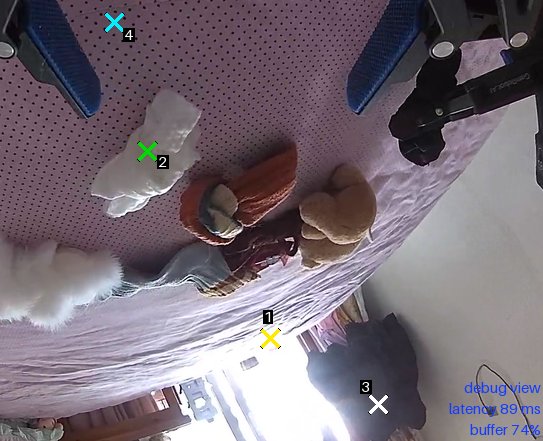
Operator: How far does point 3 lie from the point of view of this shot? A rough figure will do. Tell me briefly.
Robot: Point 3 sits about 1.86 m away.
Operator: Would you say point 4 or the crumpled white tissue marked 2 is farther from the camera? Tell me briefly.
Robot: My answer is the crumpled white tissue marked 2.
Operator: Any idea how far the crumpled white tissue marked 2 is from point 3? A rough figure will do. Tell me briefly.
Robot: They're about 2.35 m apart.
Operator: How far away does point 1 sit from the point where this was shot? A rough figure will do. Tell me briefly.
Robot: 1.13 m, roughly.
